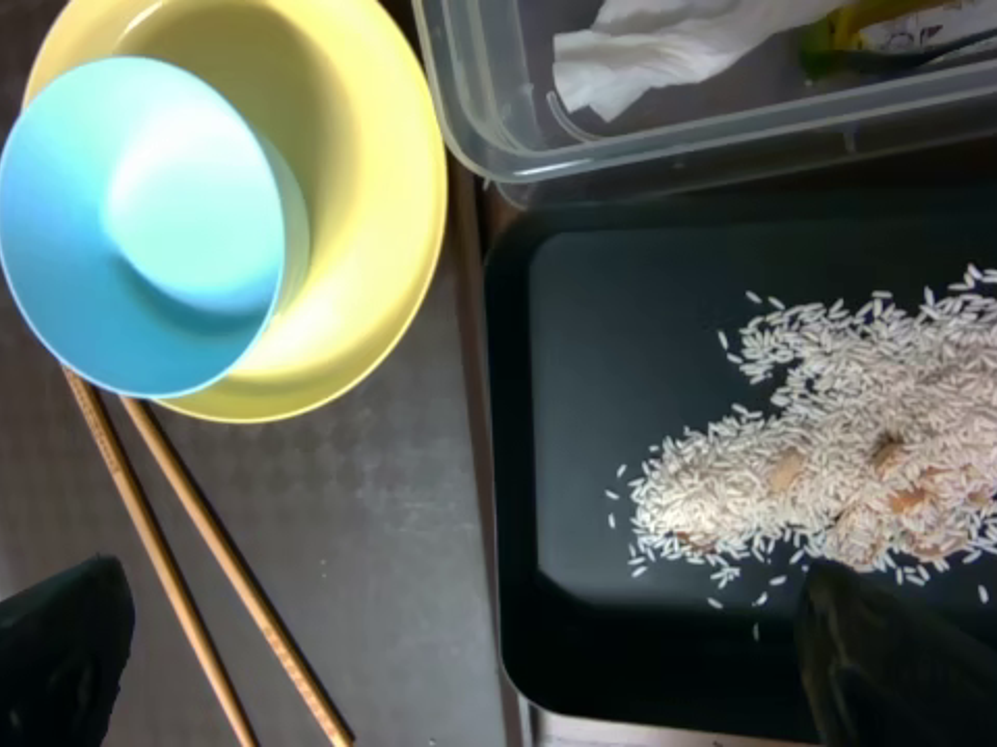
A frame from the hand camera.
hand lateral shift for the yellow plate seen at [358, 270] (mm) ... left 40
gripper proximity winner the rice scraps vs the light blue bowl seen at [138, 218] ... rice scraps
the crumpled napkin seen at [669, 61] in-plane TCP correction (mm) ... right 67, up 72
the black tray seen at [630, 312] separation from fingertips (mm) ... 179
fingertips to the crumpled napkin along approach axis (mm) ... 162
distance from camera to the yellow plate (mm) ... 273
